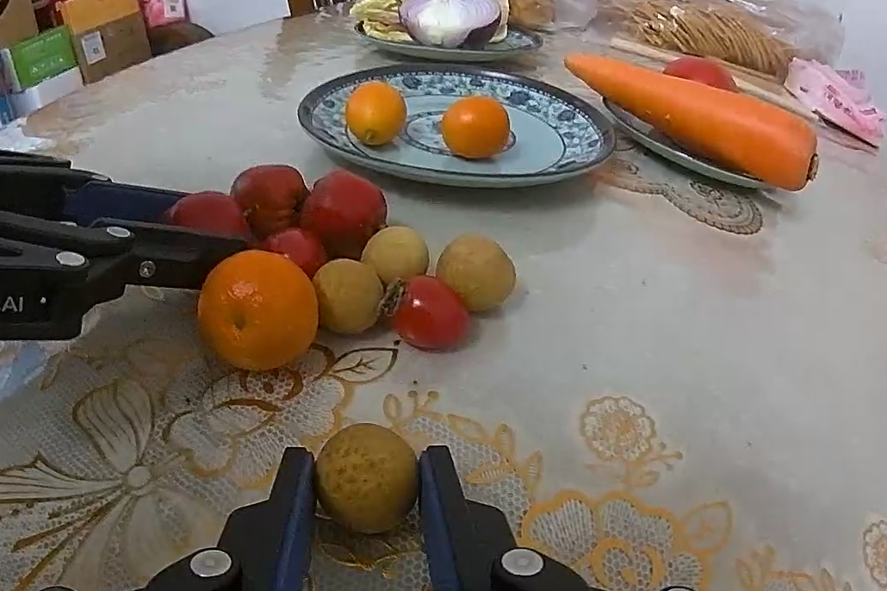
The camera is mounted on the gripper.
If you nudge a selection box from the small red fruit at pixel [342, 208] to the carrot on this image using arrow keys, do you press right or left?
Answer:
right
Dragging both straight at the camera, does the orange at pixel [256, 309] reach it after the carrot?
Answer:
no
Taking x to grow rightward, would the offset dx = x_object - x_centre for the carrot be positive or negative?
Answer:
positive
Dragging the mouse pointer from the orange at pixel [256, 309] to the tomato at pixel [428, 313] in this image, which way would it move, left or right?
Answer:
right
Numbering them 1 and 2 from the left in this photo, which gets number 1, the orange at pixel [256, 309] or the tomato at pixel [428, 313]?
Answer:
the orange
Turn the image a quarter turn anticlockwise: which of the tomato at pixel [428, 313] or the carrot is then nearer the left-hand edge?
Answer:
the carrot
